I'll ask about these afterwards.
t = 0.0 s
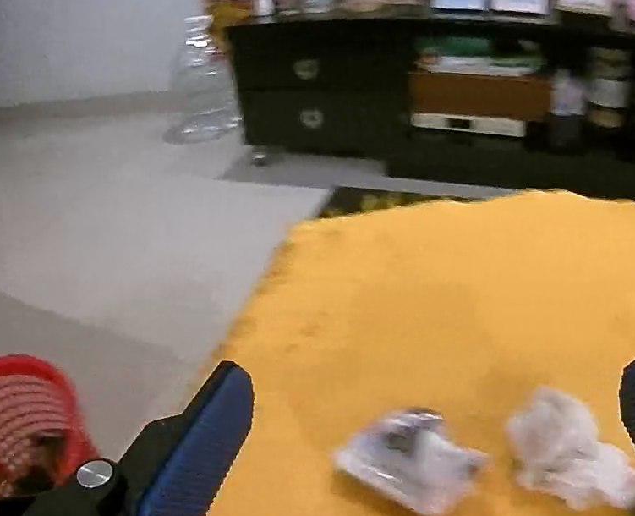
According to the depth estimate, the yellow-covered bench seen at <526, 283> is 412 millimetres from the camera.
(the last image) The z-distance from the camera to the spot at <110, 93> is 2282 millimetres.
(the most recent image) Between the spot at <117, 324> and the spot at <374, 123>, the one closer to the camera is the spot at <117, 324>.
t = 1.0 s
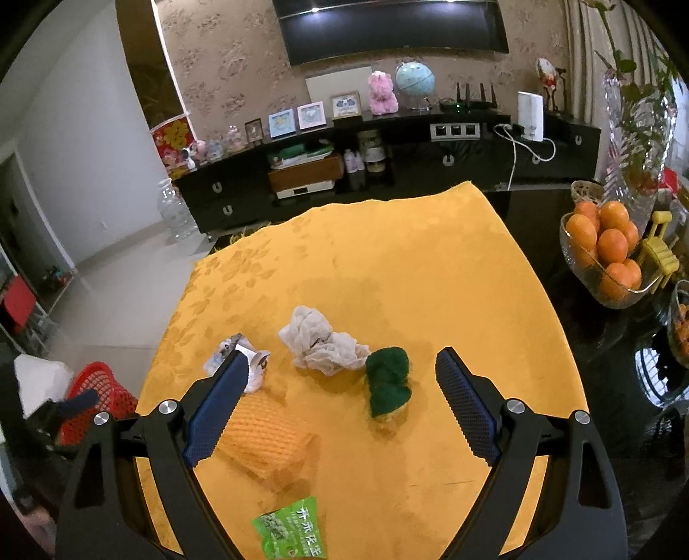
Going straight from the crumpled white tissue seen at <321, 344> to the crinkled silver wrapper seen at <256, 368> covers 67 millimetres.
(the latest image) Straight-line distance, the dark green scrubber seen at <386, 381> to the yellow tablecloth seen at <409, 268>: 174 millimetres.
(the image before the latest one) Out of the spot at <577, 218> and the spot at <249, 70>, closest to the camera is the spot at <577, 218>.
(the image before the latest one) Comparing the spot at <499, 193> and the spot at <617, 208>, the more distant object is the spot at <499, 193>.
